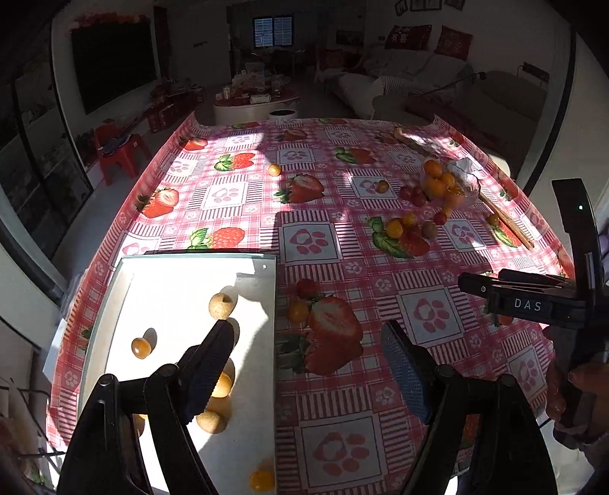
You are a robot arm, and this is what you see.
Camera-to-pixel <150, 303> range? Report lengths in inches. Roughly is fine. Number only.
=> 9
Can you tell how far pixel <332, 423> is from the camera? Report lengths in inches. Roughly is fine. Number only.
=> 7
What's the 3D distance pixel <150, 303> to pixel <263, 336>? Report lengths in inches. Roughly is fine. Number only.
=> 6
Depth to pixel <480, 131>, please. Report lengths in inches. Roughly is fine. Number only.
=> 32
